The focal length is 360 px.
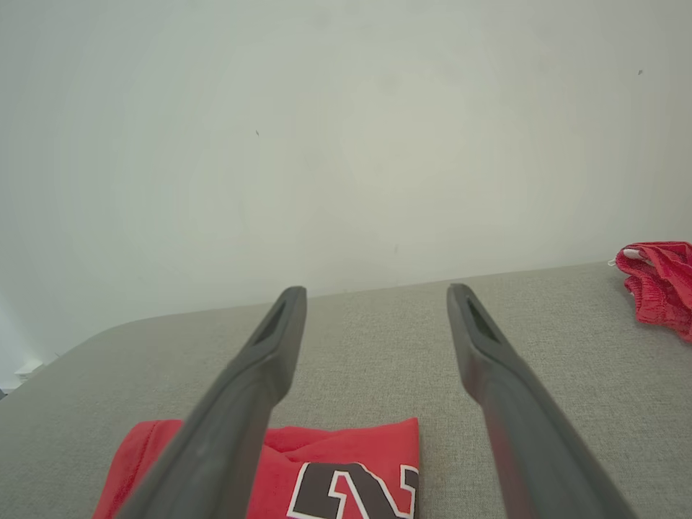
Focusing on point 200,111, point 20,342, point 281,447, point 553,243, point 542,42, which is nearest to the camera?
point 281,447

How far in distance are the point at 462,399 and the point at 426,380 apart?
0.036m

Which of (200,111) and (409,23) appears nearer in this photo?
(409,23)

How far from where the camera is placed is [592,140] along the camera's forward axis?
48.2cm

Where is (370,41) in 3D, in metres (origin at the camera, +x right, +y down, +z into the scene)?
(0.037, -0.318, 0.534)

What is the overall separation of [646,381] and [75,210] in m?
1.013

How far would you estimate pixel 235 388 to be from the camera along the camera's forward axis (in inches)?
2.92

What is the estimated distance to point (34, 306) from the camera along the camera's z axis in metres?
0.988

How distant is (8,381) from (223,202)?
1.079m

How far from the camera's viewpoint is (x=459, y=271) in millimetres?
608

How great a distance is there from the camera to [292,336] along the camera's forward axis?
0.095 meters

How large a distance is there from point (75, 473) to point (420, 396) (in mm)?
304

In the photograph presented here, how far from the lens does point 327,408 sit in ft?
0.936

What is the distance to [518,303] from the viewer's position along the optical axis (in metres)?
0.354

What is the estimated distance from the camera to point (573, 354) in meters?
0.261

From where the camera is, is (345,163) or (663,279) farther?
(345,163)

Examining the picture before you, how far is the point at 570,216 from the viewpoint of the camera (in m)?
0.524

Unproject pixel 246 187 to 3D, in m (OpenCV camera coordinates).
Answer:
(-0.179, -0.130, 0.676)

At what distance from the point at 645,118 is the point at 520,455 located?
603 mm

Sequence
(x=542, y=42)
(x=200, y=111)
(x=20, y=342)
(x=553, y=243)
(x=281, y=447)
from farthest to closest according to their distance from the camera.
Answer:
(x=20, y=342)
(x=200, y=111)
(x=553, y=243)
(x=542, y=42)
(x=281, y=447)

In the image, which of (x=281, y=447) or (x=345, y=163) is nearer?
(x=281, y=447)

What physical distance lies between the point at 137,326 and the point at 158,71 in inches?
17.24

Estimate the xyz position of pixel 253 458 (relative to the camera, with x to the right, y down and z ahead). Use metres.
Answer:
(-0.019, 0.040, 0.071)
